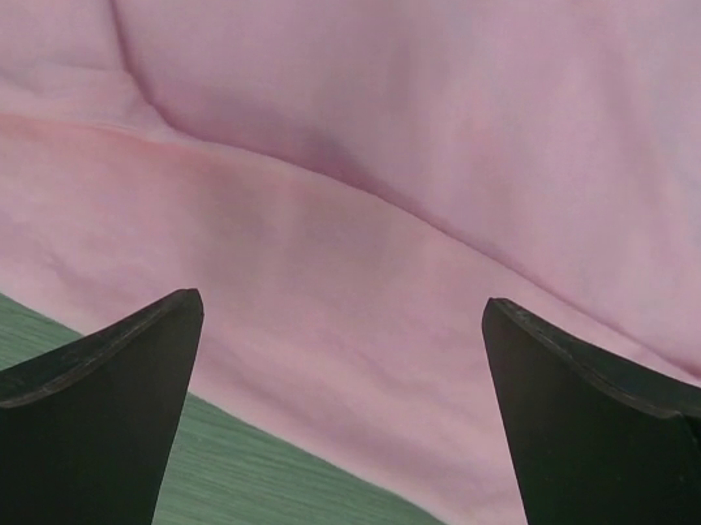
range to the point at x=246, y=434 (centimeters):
25
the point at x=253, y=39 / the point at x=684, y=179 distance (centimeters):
21
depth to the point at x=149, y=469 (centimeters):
11
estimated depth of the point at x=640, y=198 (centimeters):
24
